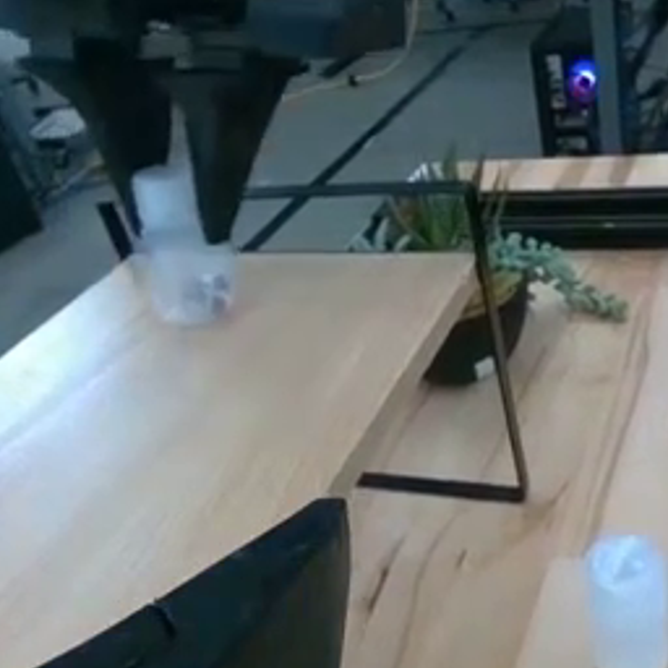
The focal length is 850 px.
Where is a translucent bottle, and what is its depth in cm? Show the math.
Pixel: (183, 262)
Endpoints: (161, 167), (206, 323)
Size in pixels = sqrt((206 - 161)**2 + (323 - 167)**2) = 162 px
Real size ~ 6.7 cm
Depth = focal length * real size / size in pixels = 850 * 6.7 / 162 = 35.2 cm
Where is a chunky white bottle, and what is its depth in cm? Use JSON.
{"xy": [624, 559], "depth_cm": 33.5}
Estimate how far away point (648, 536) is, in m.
0.428
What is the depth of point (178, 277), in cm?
35.4
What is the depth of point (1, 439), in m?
0.322
